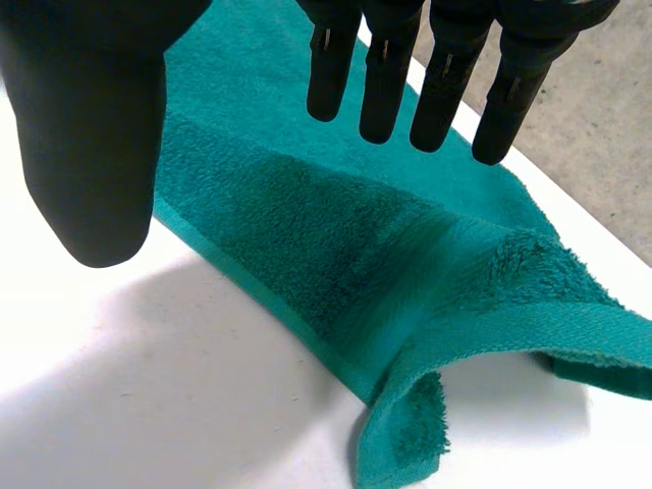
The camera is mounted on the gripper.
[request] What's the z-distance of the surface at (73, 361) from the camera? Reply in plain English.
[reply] Looks like 11.8 cm.
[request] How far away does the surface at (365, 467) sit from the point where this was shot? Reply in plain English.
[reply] About 13.5 cm from the camera.
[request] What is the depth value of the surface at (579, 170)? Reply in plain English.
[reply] The surface at (579, 170) sits about 55.2 cm away.
